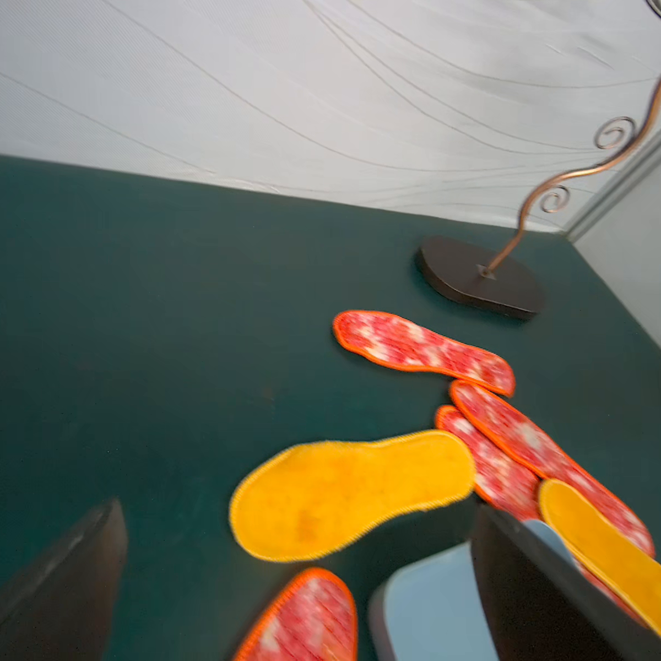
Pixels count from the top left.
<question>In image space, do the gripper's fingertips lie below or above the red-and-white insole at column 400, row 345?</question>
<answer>below</answer>
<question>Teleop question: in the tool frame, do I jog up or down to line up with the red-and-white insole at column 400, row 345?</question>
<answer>down</answer>
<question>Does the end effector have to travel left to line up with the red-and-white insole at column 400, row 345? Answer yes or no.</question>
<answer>no</answer>
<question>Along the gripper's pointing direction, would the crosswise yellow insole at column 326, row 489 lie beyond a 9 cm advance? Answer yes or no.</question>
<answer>yes</answer>
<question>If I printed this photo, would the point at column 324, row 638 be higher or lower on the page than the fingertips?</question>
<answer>lower</answer>
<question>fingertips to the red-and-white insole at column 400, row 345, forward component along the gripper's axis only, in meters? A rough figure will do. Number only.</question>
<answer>0.31</answer>
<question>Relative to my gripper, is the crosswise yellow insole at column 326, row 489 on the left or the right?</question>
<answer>right</answer>
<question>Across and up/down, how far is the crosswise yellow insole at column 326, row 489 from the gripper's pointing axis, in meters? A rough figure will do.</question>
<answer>0.02 right, 0.17 down</answer>
